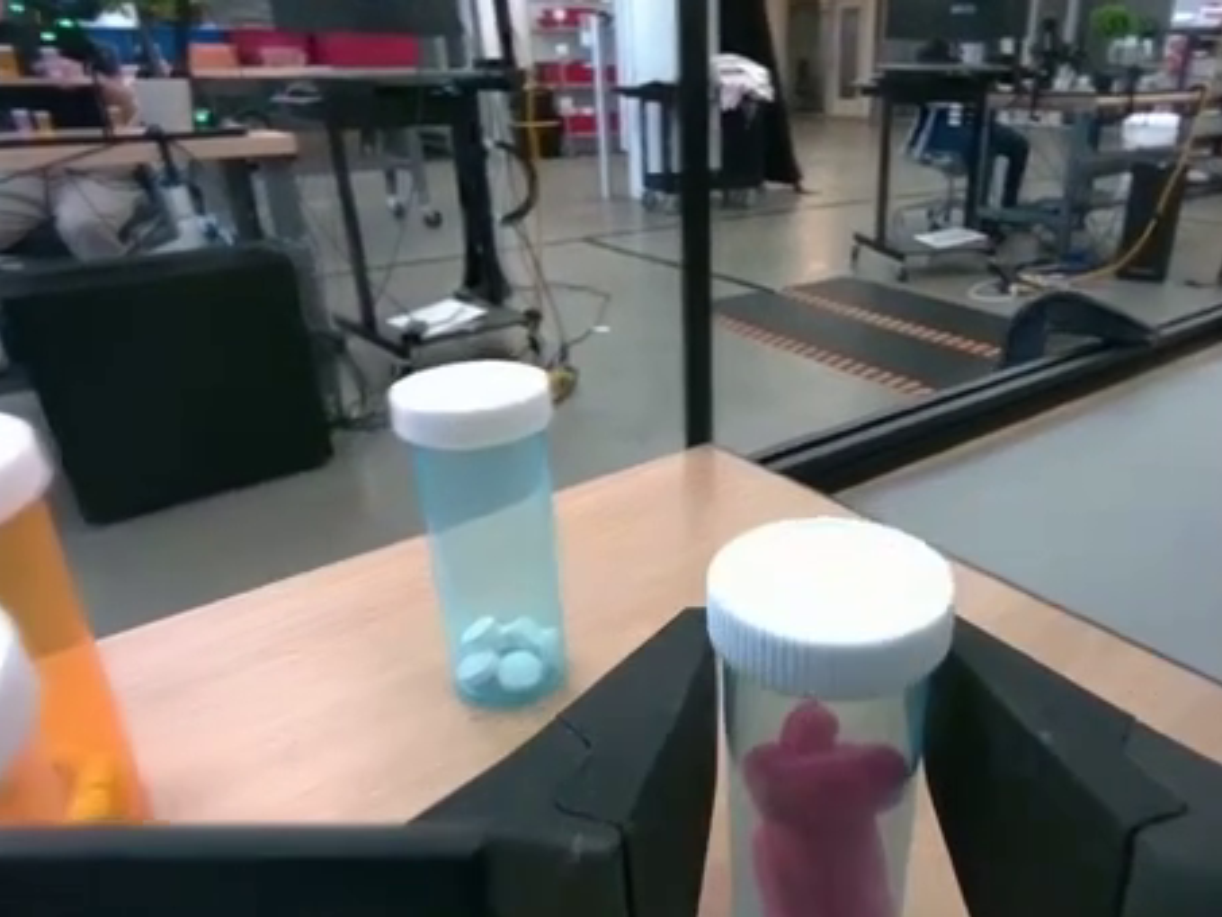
Input: How wide do my fingers need to spread to hold the white cap at pixel (x=829, y=589)? (Unit: millimeters)
Output: 26 mm
Input: Please tell me the depth of the white cap at pixel (x=829, y=589) as seen from the camera. (Unit: millimeters)
Output: 95 mm
